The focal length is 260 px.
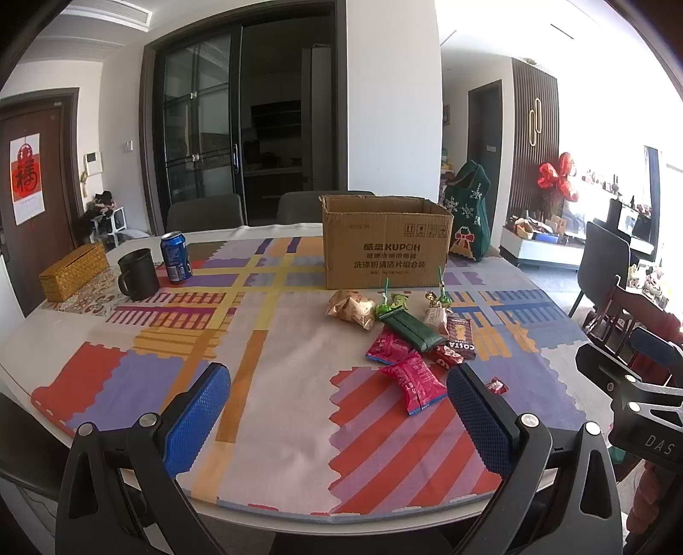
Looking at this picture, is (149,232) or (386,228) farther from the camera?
(149,232)

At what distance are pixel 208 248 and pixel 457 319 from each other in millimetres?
693

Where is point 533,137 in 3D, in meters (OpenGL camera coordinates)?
(1.964, 1.542, -1.752)

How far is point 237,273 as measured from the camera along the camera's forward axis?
55.4 centimetres

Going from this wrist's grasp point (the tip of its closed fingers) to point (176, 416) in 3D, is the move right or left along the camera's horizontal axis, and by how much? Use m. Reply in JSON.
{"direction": "left", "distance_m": 0.051}

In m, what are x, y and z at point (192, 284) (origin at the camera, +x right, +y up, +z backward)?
(-0.323, 0.014, -0.517)

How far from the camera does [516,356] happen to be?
12.29 inches

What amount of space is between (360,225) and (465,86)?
388.9 cm

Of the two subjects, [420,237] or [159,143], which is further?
[159,143]

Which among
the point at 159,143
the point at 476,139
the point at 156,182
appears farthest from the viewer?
the point at 476,139

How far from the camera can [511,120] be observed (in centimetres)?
179.4

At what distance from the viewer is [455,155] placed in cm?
332.1

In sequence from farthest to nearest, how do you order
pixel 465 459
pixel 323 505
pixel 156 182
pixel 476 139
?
1. pixel 476 139
2. pixel 156 182
3. pixel 465 459
4. pixel 323 505

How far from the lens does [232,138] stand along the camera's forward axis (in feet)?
4.75

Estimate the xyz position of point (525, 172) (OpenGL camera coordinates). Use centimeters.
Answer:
(191.4, 120.2, -197.7)

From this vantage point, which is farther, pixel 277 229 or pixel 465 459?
pixel 277 229

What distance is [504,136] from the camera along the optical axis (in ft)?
6.54

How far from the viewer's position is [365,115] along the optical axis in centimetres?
130.3

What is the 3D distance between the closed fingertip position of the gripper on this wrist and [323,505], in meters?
0.15

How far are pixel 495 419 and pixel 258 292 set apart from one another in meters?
0.47

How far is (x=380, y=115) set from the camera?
4.265 ft

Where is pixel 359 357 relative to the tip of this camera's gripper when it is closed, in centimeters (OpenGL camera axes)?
(2.7, -5.3, -20.1)

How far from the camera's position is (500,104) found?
1.93m

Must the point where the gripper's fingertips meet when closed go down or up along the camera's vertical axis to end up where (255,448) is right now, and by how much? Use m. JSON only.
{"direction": "down", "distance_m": 0.120}

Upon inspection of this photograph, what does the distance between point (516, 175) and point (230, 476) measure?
116.64 inches

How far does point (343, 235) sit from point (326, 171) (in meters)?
1.40

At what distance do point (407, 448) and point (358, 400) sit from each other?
0.08 metres
